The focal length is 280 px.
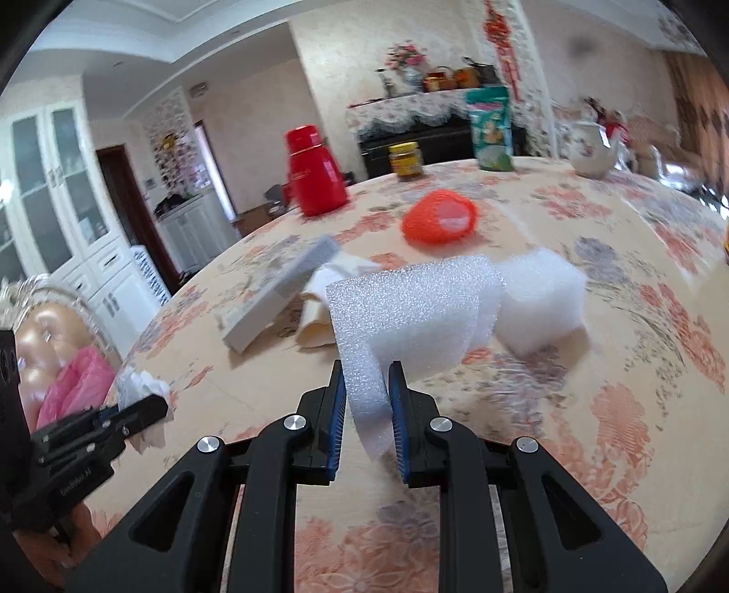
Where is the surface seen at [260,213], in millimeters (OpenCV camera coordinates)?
(-1567, -1302, 3784)

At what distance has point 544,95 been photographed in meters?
1.417

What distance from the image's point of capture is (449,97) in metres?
1.916

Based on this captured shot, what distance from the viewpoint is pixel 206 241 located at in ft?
9.487

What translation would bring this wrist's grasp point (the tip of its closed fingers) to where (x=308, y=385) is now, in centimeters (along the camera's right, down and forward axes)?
(-4.9, 3.2, 8.9)

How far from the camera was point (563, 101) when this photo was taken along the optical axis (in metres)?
1.958

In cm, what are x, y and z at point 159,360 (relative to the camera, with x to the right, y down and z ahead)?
(-29.7, 8.4, 31.6)

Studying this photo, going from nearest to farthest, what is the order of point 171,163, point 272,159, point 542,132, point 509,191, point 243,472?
point 243,472 < point 509,191 < point 542,132 < point 171,163 < point 272,159

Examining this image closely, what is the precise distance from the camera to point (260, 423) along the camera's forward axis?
0.637ft

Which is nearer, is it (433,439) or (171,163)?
(433,439)

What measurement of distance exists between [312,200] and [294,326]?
46.6 cm

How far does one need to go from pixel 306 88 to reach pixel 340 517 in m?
4.275

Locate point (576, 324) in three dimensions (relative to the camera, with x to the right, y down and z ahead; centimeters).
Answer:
(16.8, 1.8, 17.9)

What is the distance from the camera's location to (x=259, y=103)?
10.013 feet

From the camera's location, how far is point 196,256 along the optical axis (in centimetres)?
297.1

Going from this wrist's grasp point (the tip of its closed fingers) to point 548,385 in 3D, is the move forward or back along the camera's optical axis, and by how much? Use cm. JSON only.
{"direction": "forward", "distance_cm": 2.6}

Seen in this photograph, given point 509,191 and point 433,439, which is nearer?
point 433,439

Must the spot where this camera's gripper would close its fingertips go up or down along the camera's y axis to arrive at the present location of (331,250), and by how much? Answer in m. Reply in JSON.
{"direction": "up", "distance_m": 0.092}

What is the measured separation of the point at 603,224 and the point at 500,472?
429 millimetres

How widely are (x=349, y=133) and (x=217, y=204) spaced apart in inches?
68.67

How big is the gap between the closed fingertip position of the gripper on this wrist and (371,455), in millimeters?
41

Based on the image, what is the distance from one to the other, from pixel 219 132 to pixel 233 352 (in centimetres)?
439.8

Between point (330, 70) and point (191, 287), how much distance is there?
262.5cm

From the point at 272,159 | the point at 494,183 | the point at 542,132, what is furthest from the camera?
the point at 272,159

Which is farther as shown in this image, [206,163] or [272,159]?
[272,159]

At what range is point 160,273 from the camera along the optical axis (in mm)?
2654

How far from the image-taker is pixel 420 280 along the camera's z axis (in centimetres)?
13.2
